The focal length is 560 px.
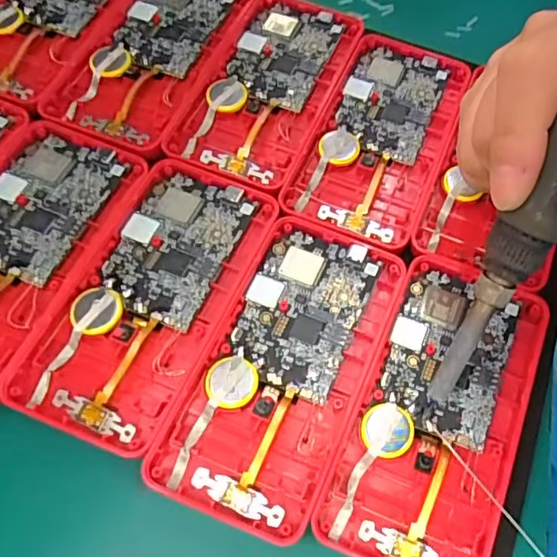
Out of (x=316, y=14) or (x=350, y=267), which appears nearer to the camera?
(x=350, y=267)

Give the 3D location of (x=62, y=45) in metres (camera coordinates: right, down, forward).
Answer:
(-0.109, -0.120, 0.304)

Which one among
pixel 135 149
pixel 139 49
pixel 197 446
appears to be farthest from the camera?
pixel 139 49

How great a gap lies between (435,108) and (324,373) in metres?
0.151

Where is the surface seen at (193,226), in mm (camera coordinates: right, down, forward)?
(-36, -23, 253)

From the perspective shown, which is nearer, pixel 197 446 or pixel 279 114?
pixel 197 446

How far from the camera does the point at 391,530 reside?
0.650 ft

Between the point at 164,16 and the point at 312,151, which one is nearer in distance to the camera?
the point at 312,151

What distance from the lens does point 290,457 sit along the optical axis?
0.698 ft

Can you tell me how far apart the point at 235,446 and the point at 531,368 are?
0.121 m

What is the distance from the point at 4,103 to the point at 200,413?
6.96 inches

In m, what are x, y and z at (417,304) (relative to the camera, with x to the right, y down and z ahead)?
(0.060, 0.011, 0.232)

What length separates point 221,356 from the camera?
0.739ft

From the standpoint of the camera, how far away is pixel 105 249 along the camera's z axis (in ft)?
0.816

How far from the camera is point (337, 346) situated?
0.225 meters

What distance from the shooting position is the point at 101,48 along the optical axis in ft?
0.976

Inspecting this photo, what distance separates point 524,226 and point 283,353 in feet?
0.351

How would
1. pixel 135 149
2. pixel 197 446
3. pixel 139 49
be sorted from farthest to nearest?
pixel 139 49 > pixel 135 149 > pixel 197 446

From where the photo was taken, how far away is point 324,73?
289 millimetres

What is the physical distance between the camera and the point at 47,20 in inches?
12.31

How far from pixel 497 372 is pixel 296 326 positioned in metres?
0.084

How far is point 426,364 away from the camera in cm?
22.0

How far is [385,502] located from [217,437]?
0.067m
